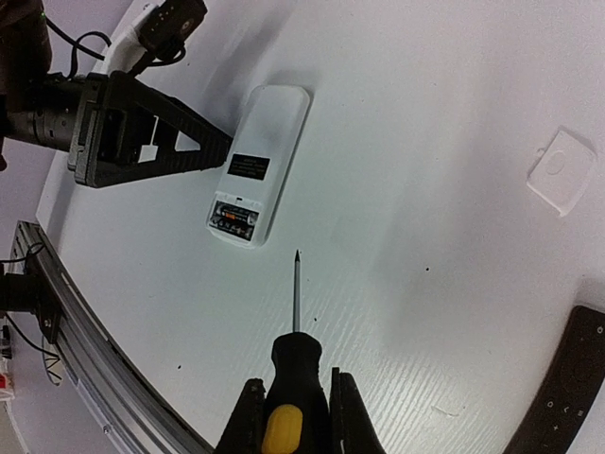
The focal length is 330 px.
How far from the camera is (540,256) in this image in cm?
15.8

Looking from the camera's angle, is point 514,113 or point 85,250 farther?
point 85,250

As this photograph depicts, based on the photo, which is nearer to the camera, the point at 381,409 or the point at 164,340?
the point at 381,409

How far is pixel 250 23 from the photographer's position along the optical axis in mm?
304

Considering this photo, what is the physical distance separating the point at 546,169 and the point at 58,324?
1.921 ft

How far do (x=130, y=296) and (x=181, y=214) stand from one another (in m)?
0.115

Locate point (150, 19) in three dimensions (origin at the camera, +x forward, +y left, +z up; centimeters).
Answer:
(17.9, 10.1, 14.5)

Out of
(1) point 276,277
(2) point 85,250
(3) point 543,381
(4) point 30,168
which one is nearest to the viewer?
(3) point 543,381

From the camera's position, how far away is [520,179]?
0.170 meters

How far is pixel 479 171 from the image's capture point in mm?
183

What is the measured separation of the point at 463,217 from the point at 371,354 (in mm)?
106

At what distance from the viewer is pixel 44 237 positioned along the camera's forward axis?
47.6cm

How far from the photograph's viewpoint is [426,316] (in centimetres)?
18.6

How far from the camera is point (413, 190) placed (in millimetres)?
202

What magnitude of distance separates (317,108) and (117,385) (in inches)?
13.91

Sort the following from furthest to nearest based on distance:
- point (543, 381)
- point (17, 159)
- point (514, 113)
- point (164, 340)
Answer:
point (17, 159)
point (164, 340)
point (514, 113)
point (543, 381)

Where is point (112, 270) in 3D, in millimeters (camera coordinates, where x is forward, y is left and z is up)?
(343, 217, -50)

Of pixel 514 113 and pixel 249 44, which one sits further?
pixel 249 44

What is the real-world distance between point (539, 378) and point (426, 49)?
9.54 inches

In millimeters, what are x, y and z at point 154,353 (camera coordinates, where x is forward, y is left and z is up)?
(291, 142, -127)

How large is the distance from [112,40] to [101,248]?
43.3 cm

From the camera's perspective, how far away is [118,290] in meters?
0.333

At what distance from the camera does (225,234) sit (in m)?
0.249
